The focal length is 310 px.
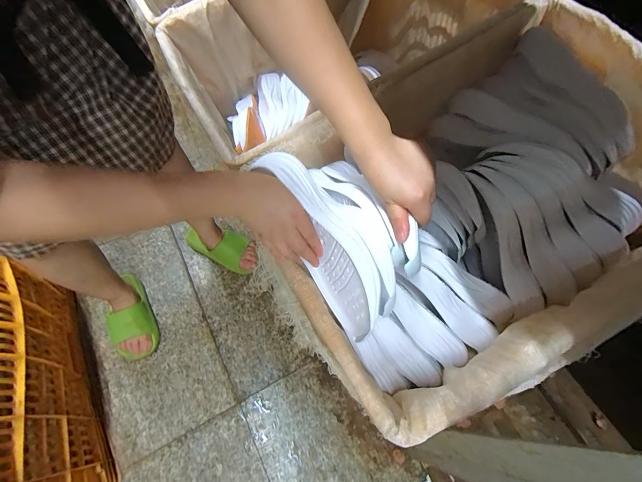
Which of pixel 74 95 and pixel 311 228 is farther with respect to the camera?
pixel 74 95

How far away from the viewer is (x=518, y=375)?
0.357 meters

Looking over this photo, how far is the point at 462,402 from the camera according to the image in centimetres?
35.7

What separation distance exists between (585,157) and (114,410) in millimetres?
1152

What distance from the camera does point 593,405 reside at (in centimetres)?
83.2

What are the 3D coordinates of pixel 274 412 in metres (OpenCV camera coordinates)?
(-0.117, 0.435, 0.795)

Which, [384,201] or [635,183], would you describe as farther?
[635,183]

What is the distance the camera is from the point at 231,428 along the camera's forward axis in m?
0.774

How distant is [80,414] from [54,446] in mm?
119

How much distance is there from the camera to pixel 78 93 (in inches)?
18.00

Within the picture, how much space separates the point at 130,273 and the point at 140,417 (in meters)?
0.390

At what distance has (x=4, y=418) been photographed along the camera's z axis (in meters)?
0.502

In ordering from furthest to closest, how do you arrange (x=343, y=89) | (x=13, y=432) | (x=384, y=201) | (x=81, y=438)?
(x=81, y=438) → (x=13, y=432) → (x=384, y=201) → (x=343, y=89)

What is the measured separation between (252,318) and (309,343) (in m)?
0.471

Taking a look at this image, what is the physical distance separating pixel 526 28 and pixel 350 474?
1.014 metres

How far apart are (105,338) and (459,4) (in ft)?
4.037

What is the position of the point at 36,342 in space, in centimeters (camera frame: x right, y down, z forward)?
(-56.1, 19.9, 61.9)

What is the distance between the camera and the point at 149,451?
74.5 cm

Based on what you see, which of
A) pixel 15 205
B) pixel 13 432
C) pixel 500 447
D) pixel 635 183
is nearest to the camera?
pixel 15 205

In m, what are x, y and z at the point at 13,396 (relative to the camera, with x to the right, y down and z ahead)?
(-0.514, 0.260, 0.525)

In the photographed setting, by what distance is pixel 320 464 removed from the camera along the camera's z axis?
2.458 ft

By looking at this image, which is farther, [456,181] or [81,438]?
[81,438]

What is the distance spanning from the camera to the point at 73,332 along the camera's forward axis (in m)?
0.808
